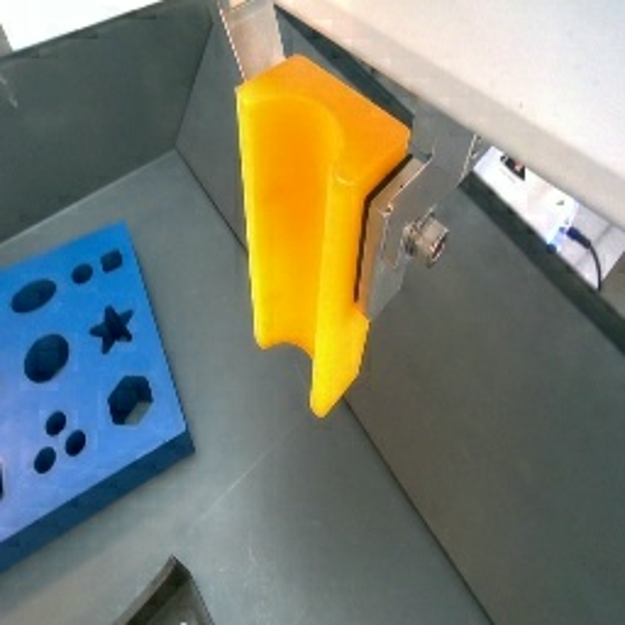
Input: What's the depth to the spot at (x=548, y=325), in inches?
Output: 13.0 in.
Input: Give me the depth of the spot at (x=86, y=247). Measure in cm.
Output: 44.9 cm.
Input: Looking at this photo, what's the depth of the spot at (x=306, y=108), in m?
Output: 0.117 m.
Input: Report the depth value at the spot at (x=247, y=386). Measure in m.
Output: 0.445 m.
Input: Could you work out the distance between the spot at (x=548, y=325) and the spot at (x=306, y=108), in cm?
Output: 30.5 cm.
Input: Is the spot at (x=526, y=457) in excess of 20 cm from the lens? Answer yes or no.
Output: Yes.
